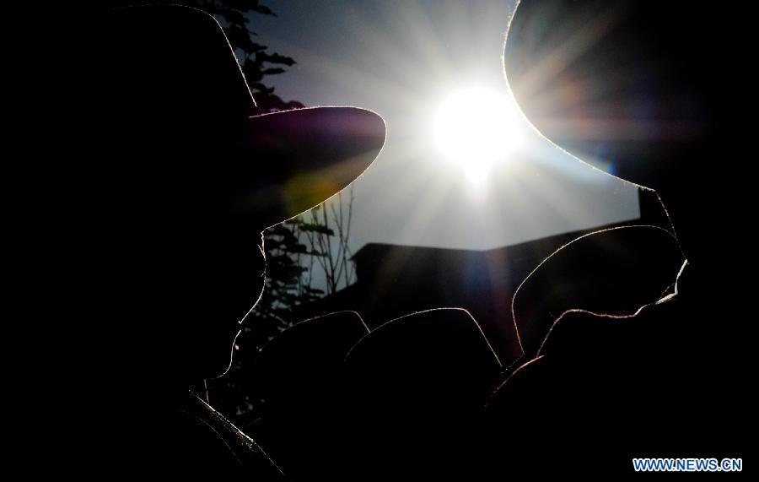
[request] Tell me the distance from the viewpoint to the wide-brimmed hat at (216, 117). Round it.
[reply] The depth is 40 centimeters.
